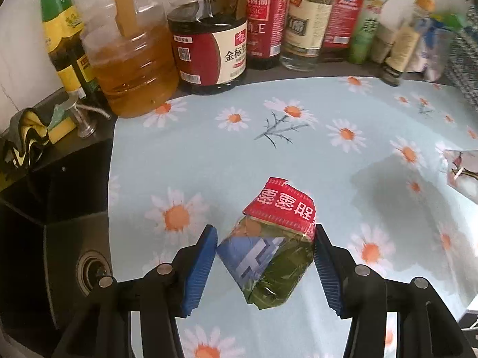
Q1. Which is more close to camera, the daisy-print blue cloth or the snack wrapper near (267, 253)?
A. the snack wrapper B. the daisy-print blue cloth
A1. A

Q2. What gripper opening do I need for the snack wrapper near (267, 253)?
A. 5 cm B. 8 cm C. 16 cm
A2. A

